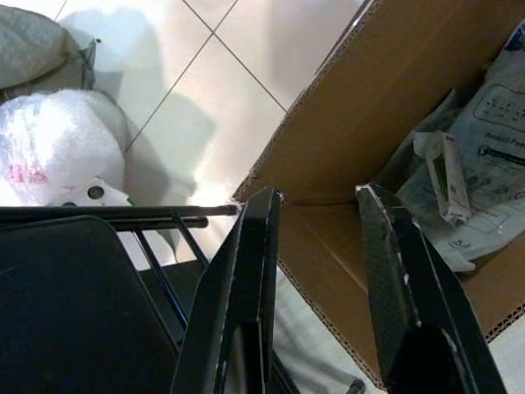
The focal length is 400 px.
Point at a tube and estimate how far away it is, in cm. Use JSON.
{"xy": [451, 179], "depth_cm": 42.6}
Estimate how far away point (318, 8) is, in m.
0.776
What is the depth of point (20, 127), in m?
0.788
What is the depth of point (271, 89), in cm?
80.0
